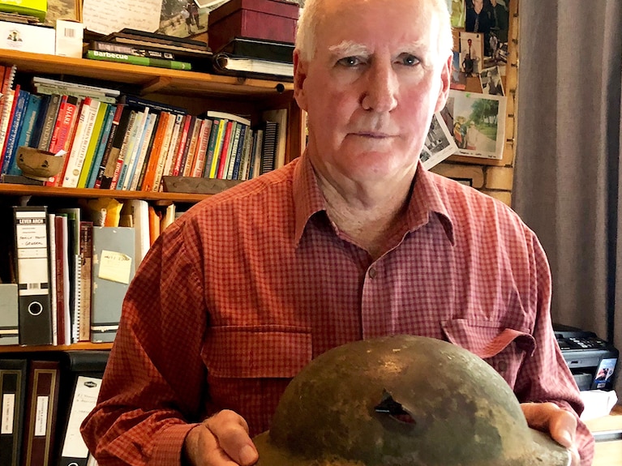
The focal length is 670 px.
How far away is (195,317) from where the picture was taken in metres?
1.04

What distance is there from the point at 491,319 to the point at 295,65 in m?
0.54

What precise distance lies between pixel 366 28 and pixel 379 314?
44 cm

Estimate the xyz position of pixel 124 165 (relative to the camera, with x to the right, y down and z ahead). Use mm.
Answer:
(-589, -212, 2094)

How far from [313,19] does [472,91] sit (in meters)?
1.79

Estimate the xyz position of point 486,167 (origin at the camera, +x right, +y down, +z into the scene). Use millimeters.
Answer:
(722, -271, 2767)

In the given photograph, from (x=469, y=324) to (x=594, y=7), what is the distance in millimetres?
1780

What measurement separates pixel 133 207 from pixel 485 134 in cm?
146

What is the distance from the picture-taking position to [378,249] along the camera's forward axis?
1.10m

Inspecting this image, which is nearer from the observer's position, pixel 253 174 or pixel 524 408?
pixel 524 408

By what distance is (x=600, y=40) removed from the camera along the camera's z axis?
2337 millimetres

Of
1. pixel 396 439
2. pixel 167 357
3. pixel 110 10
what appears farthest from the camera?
pixel 110 10

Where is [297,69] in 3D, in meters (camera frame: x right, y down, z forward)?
(-0.02, -0.28, 1.14)

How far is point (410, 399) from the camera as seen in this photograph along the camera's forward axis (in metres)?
0.67

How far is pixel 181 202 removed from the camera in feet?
7.35

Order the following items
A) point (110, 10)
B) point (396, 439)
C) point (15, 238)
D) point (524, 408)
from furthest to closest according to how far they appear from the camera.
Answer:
point (110, 10)
point (15, 238)
point (524, 408)
point (396, 439)

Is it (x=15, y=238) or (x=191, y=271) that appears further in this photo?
(x=15, y=238)

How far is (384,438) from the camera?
654 millimetres

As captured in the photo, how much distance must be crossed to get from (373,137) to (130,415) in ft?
1.83

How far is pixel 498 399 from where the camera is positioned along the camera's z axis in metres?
0.71

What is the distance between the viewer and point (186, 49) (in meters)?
2.06

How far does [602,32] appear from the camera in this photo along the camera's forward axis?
91.3 inches
